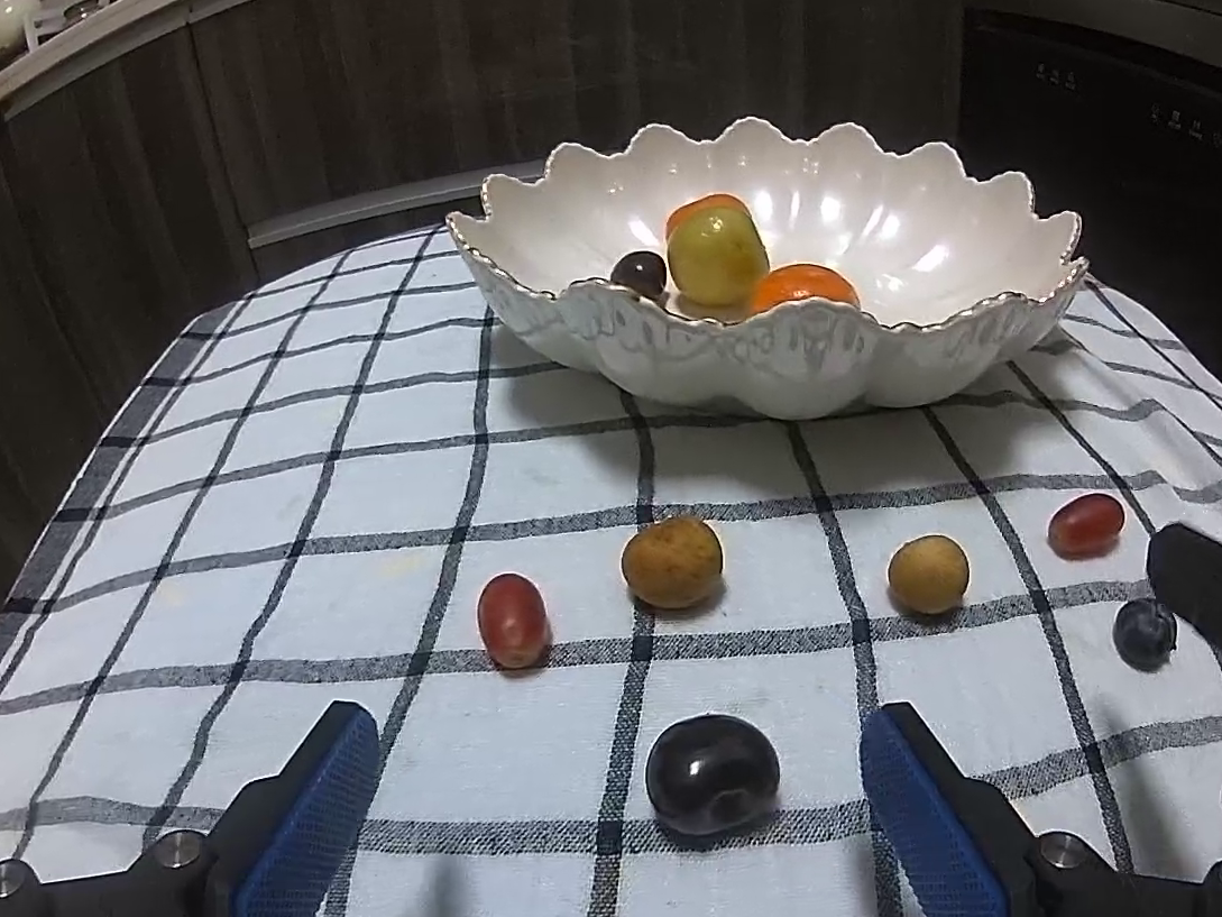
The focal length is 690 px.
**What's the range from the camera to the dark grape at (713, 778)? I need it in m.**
0.132 m.

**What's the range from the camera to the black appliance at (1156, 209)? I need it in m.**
0.458 m.

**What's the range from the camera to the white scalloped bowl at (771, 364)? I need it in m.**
0.197 m.

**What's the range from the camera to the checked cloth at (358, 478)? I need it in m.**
0.252 m.

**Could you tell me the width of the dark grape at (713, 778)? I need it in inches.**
1.1 in.

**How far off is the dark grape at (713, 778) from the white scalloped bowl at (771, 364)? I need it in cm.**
12.1 cm.

